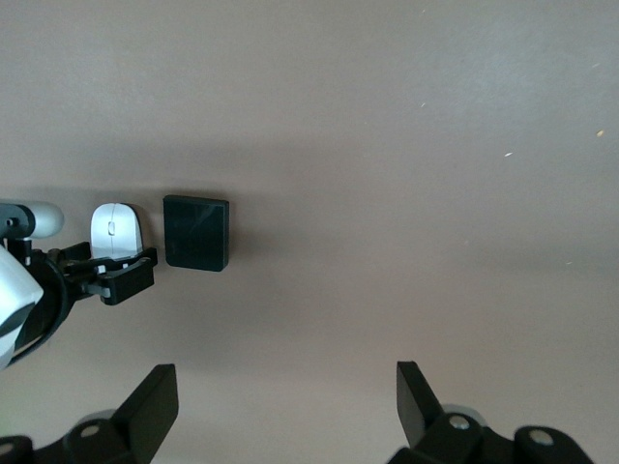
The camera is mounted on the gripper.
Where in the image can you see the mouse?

<117, 227>

